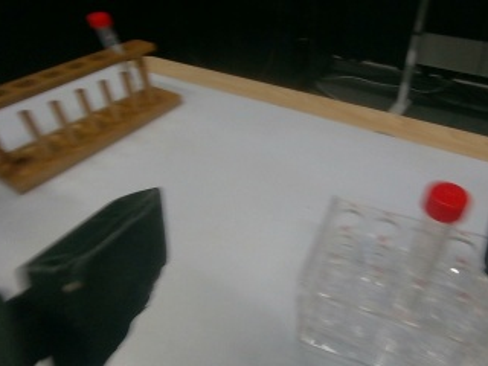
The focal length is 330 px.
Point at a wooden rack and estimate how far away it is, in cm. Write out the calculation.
Location: (28, 165)
Edges: (56, 66), (92, 155)
Span in the image = sqrt((92 - 56)**2 + (155 - 66)**2) = 96 px
Real span ~ 10.9 cm
Depth = focal length * real span / span in the image = 330 * 10.9 / 96 = 37.5 cm
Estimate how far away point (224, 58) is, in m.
1.611
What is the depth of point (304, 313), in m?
0.247
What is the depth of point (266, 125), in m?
0.453
